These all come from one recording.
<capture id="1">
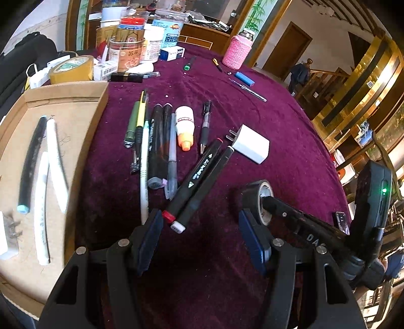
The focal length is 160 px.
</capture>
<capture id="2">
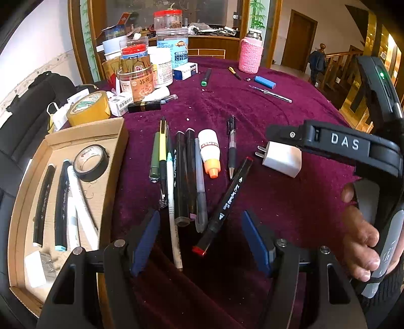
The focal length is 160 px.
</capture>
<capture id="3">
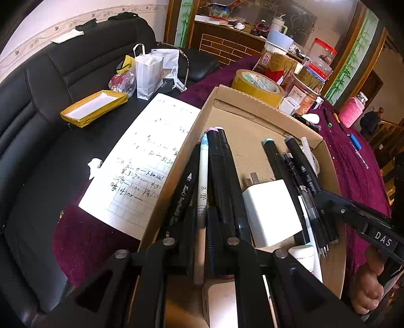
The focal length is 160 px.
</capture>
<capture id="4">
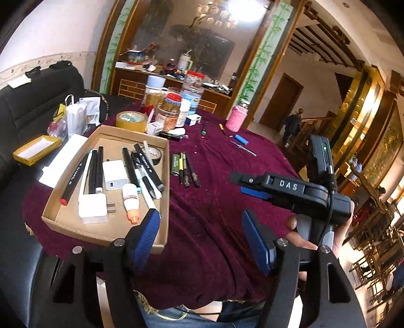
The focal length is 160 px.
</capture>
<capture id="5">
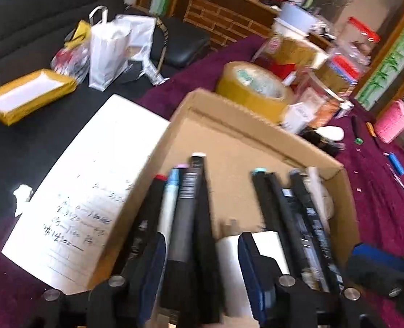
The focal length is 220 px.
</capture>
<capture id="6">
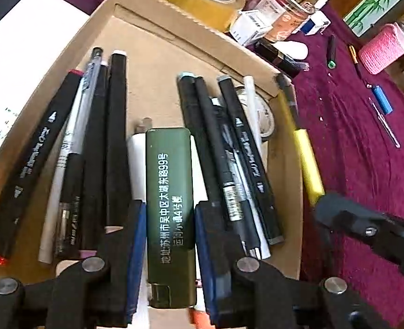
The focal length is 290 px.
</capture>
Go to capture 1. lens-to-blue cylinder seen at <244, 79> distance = 44 centimeters
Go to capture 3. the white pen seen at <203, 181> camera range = 14 centimeters
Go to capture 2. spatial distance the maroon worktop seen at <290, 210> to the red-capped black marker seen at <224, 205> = 10 centimeters
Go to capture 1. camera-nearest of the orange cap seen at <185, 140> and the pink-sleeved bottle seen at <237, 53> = the orange cap
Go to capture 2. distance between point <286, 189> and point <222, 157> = 10 centimeters
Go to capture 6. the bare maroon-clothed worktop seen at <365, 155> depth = 42 centimeters
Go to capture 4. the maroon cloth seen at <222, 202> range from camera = 37 centimeters
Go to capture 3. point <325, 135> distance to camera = 31 centimeters
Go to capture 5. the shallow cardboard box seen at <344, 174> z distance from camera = 23 centimeters
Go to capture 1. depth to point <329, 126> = 152 centimeters
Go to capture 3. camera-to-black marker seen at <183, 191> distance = 13 centimeters
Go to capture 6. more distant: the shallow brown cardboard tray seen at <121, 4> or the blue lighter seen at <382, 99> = the blue lighter
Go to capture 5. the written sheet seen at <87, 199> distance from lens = 15 centimeters
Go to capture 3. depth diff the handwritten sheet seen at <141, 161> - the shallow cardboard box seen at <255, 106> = -5 centimeters
